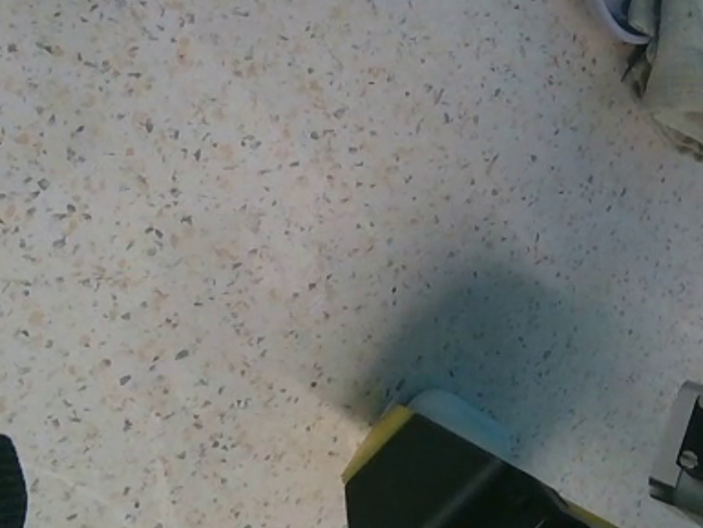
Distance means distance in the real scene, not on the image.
distance from the point at 618,492 to the point at 579,422 is roughly 7.3 centimetres
The point at 652,483 and the point at 57,393 are 18.4 centimetres apart.
The additional distance from the camera to the point at 618,492, beyond the point at 187,364, is 17.7 centimetres.
From the camera's viewpoint, the closer of the point at 57,393 and the point at 554,324 is the point at 57,393.
Between the point at 652,483 and the point at 482,271, the one lying at greater depth is the point at 482,271.
The point at 579,422 appears at a camera distance of 36.5 centimetres.
